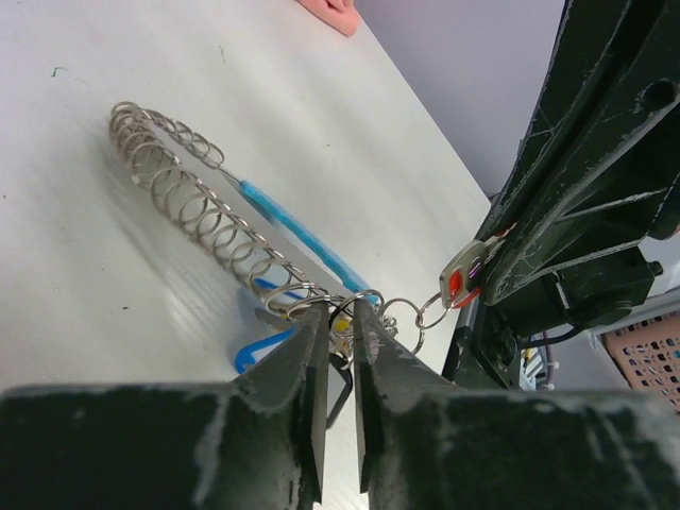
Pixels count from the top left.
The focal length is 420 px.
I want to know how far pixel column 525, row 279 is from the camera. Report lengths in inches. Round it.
6 in.
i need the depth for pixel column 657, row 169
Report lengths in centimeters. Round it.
15 cm.
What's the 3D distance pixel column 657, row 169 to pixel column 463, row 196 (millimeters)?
437 mm.
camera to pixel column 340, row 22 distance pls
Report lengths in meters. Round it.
0.50 m.
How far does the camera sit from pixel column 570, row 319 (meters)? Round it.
0.40 m.
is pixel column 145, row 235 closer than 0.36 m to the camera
Yes.
